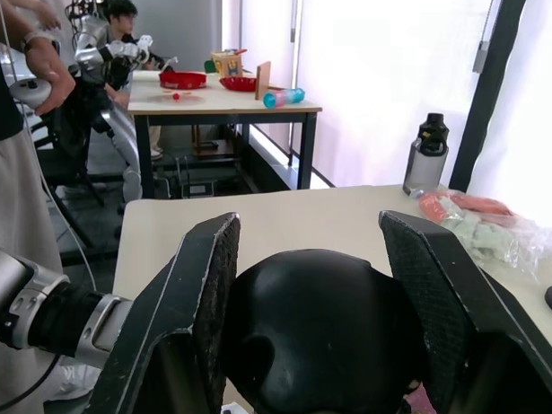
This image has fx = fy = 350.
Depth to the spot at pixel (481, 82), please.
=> 0.901 meters.
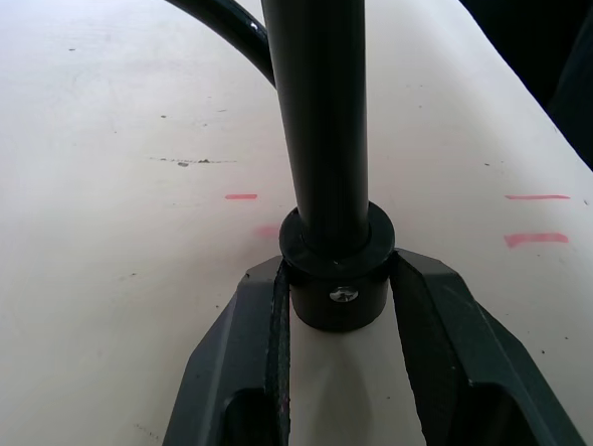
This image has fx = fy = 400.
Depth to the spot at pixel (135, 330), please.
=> 0.106 meters.
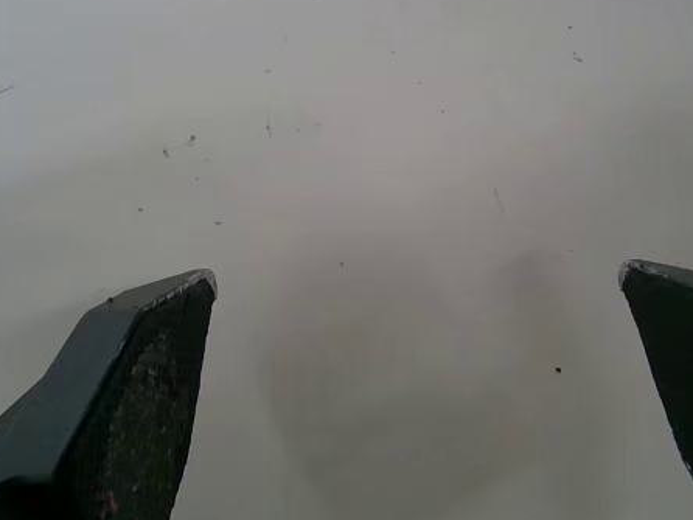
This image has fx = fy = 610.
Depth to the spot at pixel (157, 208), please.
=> 0.125 meters.
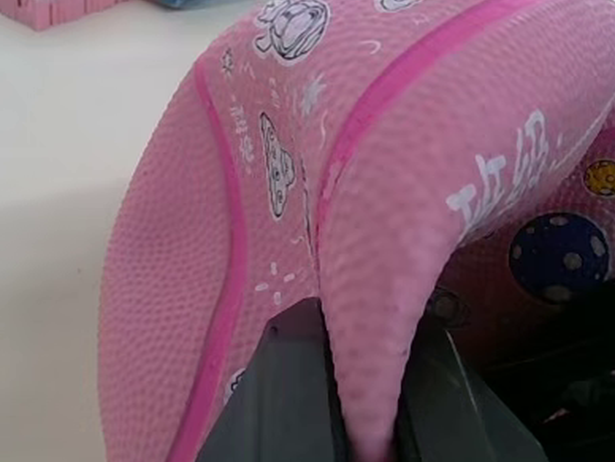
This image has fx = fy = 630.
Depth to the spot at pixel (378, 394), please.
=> 0.065 meters.
